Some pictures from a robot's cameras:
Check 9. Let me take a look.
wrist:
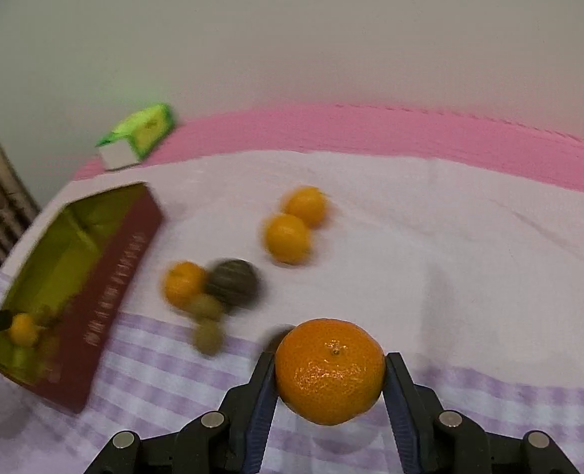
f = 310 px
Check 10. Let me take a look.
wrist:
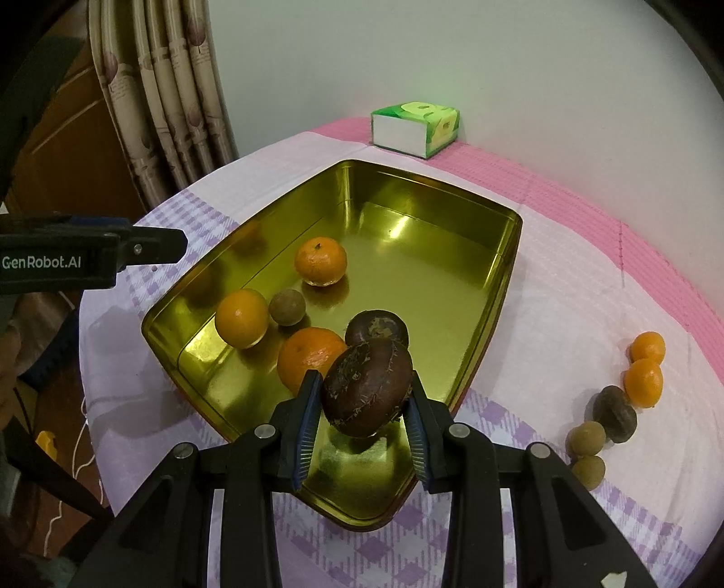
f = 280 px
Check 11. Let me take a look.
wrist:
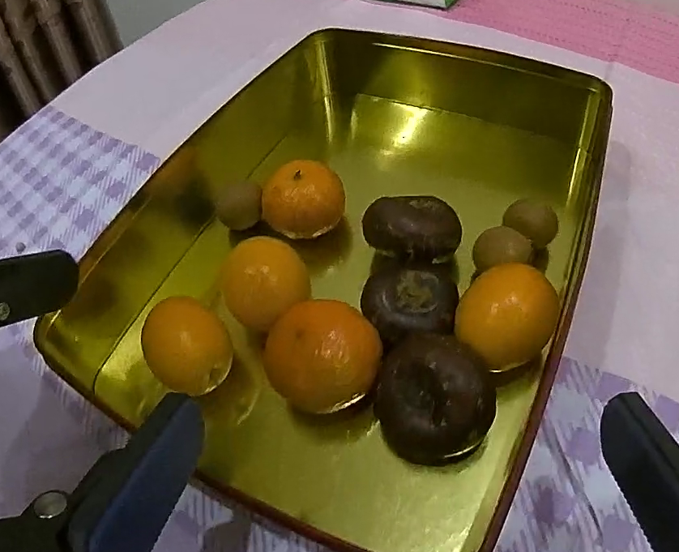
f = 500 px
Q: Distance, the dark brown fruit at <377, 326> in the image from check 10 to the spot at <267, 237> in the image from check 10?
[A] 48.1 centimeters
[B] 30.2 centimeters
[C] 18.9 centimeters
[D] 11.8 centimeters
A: [D]
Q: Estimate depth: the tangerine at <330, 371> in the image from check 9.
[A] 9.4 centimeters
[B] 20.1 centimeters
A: [A]
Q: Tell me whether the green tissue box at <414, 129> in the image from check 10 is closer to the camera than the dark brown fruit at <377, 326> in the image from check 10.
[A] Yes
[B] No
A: [B]
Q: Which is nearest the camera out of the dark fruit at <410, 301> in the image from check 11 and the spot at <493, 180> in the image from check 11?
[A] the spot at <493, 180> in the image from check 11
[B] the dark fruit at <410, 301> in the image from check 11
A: [B]
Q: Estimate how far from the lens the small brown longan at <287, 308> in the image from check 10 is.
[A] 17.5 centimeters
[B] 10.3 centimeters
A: [A]
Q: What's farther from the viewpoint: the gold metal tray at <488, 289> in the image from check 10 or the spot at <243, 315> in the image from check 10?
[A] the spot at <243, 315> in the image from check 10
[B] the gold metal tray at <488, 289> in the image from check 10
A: [B]
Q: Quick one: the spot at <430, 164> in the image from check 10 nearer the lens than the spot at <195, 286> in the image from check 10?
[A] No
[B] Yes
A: [A]
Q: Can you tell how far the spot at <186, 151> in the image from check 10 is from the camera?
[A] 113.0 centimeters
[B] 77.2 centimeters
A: [B]
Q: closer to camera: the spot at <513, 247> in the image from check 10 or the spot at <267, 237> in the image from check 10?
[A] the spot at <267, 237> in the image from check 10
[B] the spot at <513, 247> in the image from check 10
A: [B]
